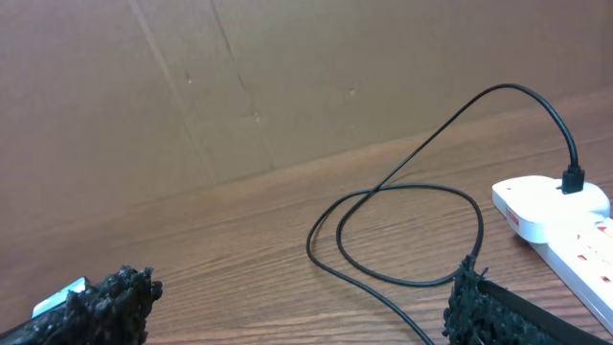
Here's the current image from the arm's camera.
Q1. If you covered the half of the photo that does show the black plug, which half would stay visible, left or right?
A1. left

Q2. After mirroring the image top-to-bottom, on which side of the gripper, left or right, would the black plug sit?
A2. right

Q3. Which image direction, left or right, takes a centred tool away from the white adapter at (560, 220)?
A3. left

Q4. If the gripper moved left, as seen from its wrist camera, would that carry it toward the white adapter?
A4. no

